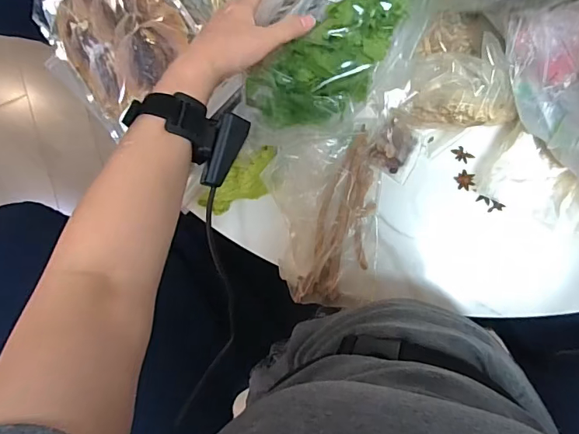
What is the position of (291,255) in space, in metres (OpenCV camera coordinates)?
(0.005, 0.048, 0.542)

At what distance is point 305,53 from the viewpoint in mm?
433

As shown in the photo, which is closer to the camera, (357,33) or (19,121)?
(357,33)

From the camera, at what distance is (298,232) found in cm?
53.0

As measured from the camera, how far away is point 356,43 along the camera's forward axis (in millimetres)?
427

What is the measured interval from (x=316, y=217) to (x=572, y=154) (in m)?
0.291

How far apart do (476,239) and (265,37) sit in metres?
0.348

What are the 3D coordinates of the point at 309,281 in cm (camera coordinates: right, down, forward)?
(2.7, 8.0, 53.8)

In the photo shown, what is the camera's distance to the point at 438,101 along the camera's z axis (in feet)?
1.636

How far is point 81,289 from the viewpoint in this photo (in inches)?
11.20

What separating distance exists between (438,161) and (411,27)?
0.549ft

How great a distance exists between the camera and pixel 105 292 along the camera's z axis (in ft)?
0.959

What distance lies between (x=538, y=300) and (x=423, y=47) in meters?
0.340

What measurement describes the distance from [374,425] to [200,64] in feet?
1.014

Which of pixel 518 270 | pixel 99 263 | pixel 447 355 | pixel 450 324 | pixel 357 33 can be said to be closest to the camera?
pixel 99 263

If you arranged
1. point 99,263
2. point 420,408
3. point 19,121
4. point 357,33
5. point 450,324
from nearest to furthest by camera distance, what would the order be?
point 420,408 < point 99,263 < point 450,324 < point 357,33 < point 19,121

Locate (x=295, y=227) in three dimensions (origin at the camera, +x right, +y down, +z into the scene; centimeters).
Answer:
(1.0, 1.3, 52.3)

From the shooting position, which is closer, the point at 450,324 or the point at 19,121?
the point at 450,324

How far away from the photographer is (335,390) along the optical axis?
0.790 ft

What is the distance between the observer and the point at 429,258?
544mm

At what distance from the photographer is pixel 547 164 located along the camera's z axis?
44.6 centimetres

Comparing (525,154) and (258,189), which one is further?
(258,189)

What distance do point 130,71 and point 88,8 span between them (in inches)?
4.25
